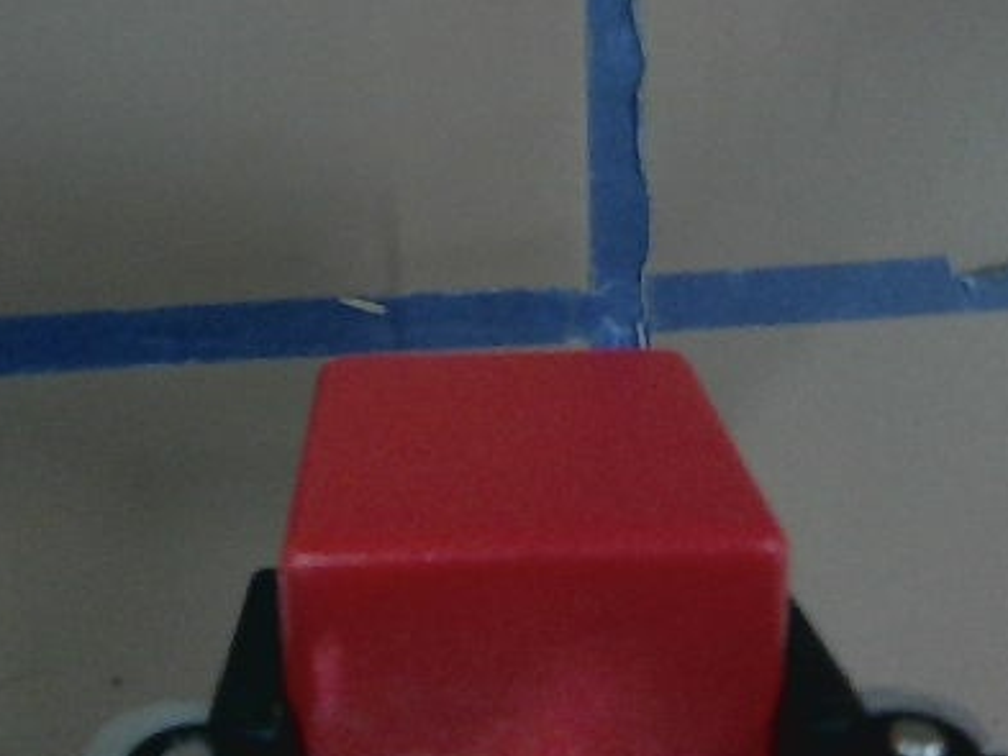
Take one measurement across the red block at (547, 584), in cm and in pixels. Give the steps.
True size ≈ 4.9 cm
Opposite edges: (283, 584), (786, 584)
Apparent size = 786 − 283 = 503 px
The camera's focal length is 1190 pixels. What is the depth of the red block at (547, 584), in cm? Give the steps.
Depth = focal length × true size / apparent size = 1190 × 4.9 / 503 = 11.6 cm
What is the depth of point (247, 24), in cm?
18.7
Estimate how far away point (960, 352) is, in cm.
20.2
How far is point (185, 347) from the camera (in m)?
0.197
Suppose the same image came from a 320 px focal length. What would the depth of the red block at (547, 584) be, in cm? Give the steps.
Depth = focal length × true size / apparent size = 320 × 4.9 / 503 = 3.1 cm
